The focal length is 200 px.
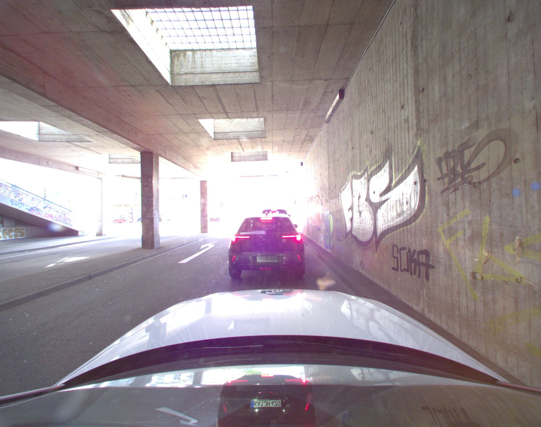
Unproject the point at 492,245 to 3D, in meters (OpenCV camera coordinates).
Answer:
(2.05, 0.30, 1.90)

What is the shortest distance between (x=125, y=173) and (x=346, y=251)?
17.5m

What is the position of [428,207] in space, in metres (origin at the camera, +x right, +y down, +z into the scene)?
(2.04, -0.06, 2.67)

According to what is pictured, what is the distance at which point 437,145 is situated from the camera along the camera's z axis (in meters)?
2.50

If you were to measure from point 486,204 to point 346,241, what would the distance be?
3.88 metres

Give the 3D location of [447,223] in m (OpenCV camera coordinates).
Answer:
(2.04, 0.13, 2.38)

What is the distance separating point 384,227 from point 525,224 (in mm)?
2106

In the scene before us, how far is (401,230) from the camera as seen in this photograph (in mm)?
3246

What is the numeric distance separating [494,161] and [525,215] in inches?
21.0

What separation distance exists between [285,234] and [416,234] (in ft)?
7.79

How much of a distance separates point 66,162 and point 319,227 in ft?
51.9

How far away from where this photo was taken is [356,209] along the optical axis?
16.5ft

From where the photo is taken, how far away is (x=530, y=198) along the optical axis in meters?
1.61

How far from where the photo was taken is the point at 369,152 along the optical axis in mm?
4249

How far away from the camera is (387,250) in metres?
3.66

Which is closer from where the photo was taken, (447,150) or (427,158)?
(447,150)

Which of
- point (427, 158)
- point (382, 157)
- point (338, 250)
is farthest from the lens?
point (338, 250)

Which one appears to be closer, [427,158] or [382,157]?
[427,158]

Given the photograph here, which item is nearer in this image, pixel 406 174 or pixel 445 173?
pixel 445 173

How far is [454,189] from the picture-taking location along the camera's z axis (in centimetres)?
228

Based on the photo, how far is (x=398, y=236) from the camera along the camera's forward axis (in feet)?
10.9

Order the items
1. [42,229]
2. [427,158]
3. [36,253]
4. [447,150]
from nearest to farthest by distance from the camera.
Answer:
[447,150]
[427,158]
[36,253]
[42,229]

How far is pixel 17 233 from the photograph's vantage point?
1331 centimetres
